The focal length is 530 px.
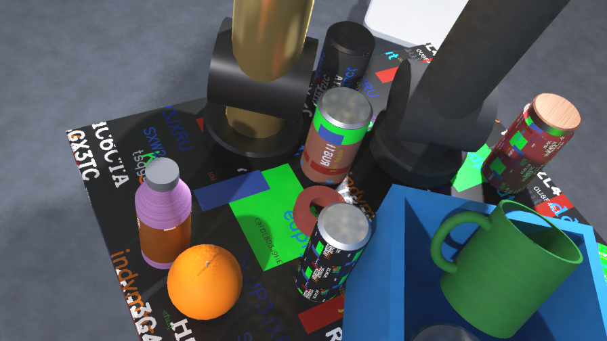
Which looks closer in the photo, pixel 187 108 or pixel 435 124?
pixel 435 124

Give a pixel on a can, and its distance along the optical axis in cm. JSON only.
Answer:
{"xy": [332, 250], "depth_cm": 49.6}

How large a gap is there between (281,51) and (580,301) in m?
0.37

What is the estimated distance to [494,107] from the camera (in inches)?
25.12

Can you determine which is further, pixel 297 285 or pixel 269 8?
pixel 297 285

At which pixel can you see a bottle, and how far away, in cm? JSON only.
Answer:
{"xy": [163, 214], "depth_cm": 49.6}

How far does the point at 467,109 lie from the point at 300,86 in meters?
0.20

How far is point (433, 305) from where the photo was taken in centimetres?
61.5

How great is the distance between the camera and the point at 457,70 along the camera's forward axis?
0.57 metres

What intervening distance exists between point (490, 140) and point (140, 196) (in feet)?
1.75

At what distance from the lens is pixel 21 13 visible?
191.1 cm

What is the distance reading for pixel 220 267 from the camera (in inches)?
20.55

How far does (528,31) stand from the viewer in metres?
0.50

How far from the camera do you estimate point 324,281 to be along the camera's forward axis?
546 millimetres

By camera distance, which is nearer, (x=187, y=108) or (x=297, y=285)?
(x=297, y=285)

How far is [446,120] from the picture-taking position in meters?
0.64

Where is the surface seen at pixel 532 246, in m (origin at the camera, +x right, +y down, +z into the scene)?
(0.189, 0.063, 0.435)

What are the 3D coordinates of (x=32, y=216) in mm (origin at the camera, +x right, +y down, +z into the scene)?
(-753, 129, 1464)

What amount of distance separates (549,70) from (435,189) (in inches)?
73.69
